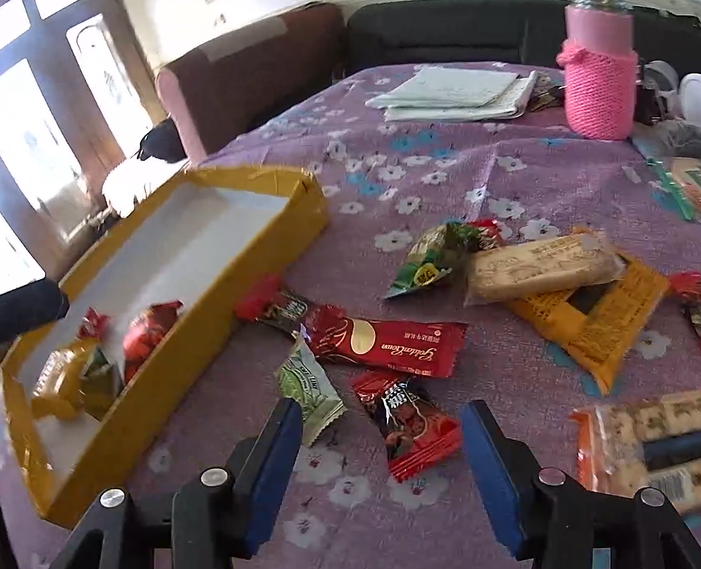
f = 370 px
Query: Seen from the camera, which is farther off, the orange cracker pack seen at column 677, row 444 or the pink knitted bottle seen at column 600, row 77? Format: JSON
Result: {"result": "pink knitted bottle"}
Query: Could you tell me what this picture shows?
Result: A two-fingered gripper reaches over a table with a purple flowered cloth, where wrapped snacks lie scattered beside an open box holding a few more.
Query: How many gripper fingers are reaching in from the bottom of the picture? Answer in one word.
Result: Two
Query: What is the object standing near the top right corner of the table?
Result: It is a pink bottle or jar with a knitted-looking pink cover around it.
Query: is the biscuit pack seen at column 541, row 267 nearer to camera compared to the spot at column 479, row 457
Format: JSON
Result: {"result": false}
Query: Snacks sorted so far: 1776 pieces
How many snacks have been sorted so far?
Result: 1776 pieces
